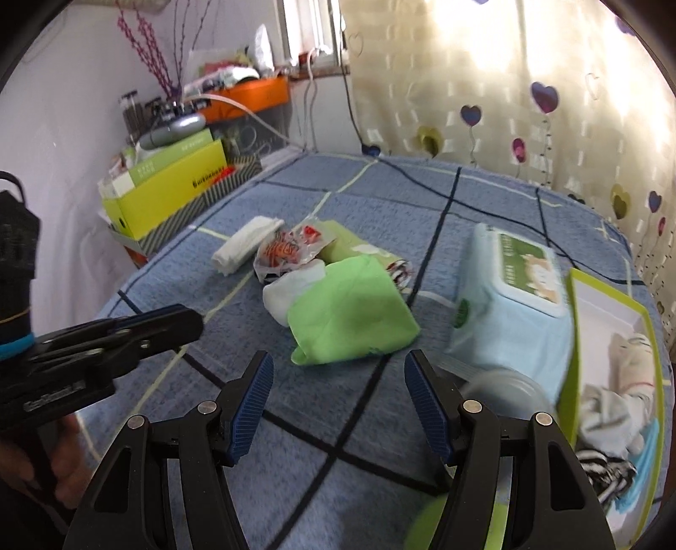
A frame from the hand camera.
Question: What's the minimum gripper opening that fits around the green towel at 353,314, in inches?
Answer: About 3.6 in.

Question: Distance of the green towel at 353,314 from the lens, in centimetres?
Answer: About 18.9 cm.

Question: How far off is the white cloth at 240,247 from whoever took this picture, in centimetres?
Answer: About 27.4 cm.

